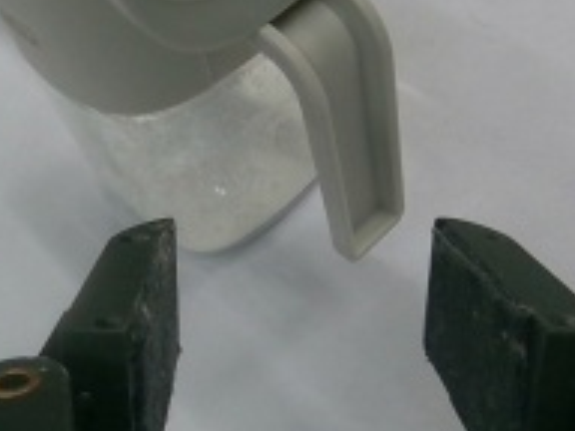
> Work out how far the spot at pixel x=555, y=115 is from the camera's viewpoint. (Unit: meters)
0.214 meters
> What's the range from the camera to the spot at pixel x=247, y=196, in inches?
8.4 inches
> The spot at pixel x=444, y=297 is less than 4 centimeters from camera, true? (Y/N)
N
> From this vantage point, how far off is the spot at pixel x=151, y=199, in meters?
0.218 meters
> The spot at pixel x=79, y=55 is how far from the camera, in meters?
0.137 meters
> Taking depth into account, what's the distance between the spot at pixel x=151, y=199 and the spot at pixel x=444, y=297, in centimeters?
13.8 centimeters
